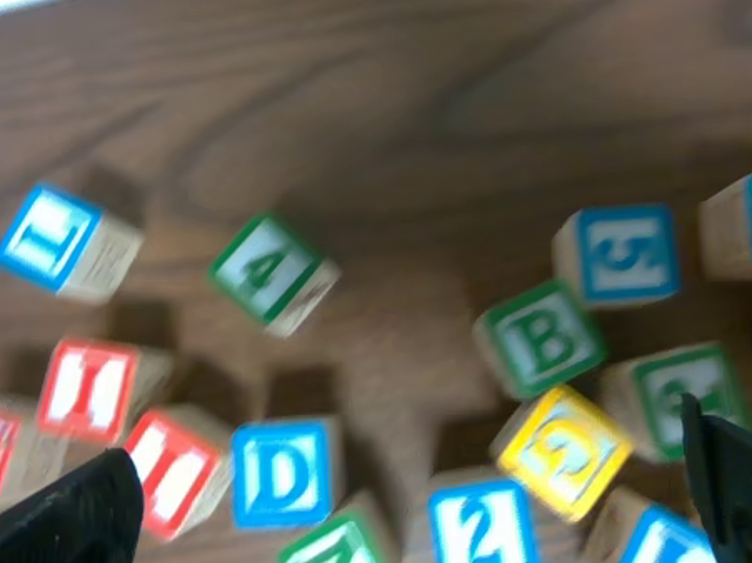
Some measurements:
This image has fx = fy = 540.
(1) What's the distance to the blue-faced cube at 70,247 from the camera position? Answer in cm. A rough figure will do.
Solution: 19 centimetres
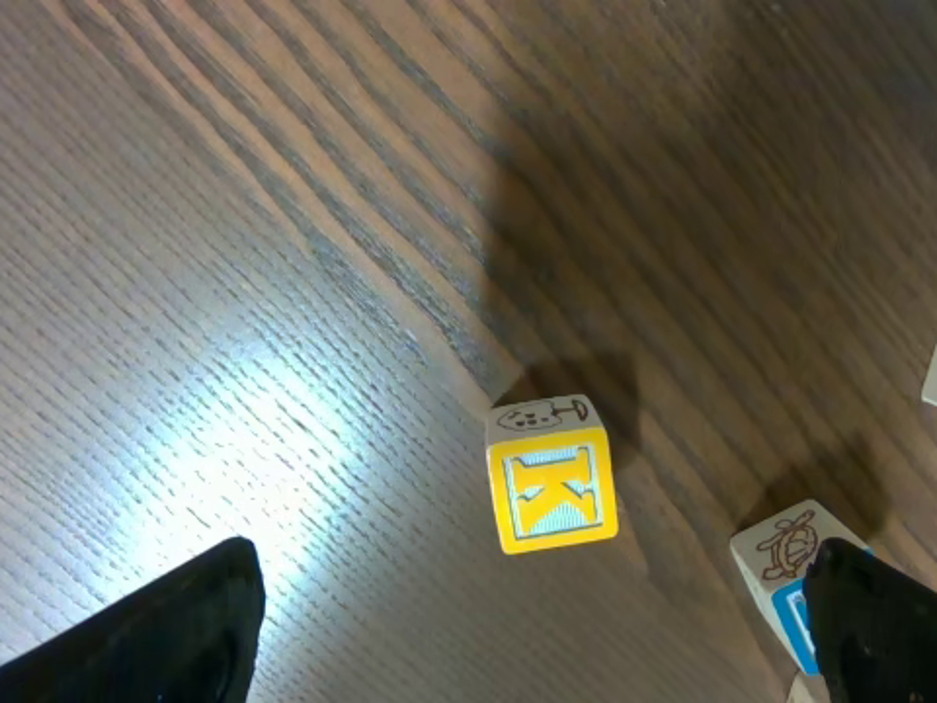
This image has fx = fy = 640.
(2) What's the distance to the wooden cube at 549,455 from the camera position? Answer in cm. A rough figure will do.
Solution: 15 centimetres
